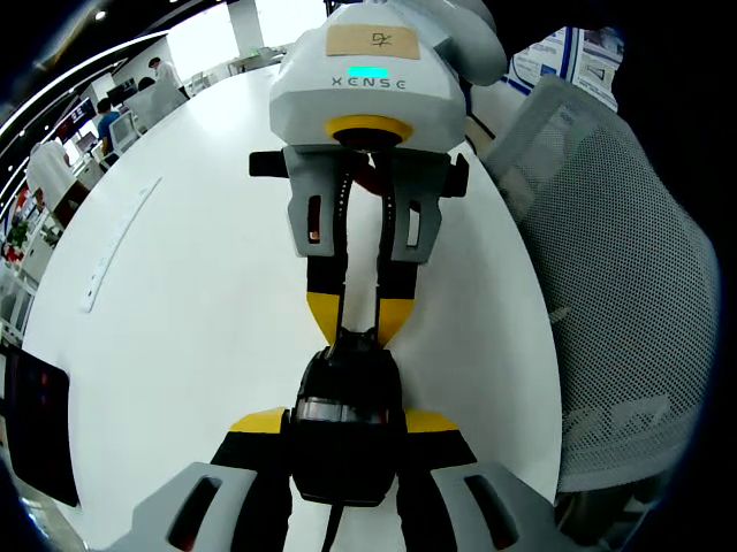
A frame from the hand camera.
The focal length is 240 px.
the spot at pixel (486, 167) distance to camera (mm):
299
distance from camera to the black tape measure located at (347, 431) (mm):
77
the spot at pixel (557, 265) z distance from camera (mm):
205
the spot at pixel (202, 151) distance from lens (mm):
379
